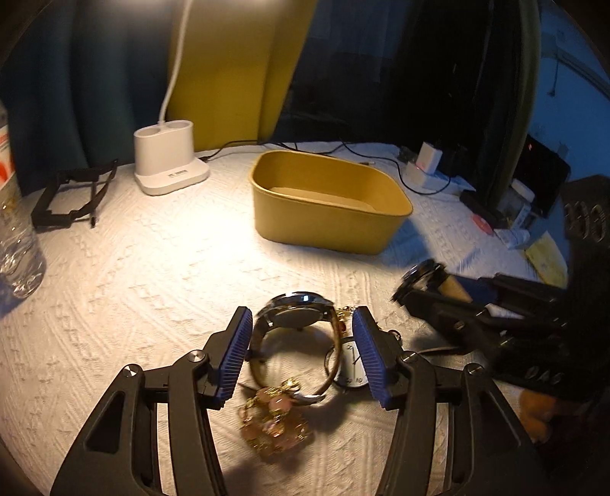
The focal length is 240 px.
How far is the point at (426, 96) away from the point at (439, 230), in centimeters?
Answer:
73.0
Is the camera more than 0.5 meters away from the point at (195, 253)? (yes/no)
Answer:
no
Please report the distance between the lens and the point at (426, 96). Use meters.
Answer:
0.677
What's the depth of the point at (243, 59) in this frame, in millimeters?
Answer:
274
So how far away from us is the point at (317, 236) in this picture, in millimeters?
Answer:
219
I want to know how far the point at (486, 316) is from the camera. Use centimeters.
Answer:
8.8
